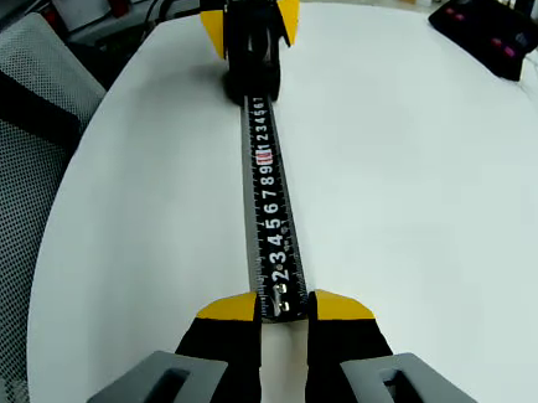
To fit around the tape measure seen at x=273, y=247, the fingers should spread 2.5 centimeters.
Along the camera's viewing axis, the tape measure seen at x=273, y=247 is 13.5 centimeters out.
